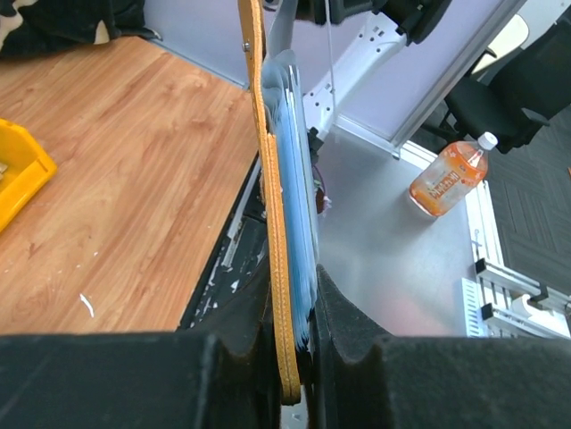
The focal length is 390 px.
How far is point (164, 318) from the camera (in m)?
0.50
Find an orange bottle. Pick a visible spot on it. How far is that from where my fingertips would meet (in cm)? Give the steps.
Where the fingertips would meet: at (297, 266), depth ~ 14.9 cm
Orange bottle: at (454, 173), depth ~ 75.5 cm
Ahead = object depth - fingertip depth = 75.5 - 14.9 = 60.6 cm
Right of the fingertips ~ 30.5 cm
Down from the fingertips ~ -10.6 cm
Total distance = sqrt(ahead**2 + right**2 + down**2) = sqrt(60.6**2 + 30.5**2 + (-10.6)**2) = 68.7 cm
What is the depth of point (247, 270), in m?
0.59
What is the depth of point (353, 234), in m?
0.72
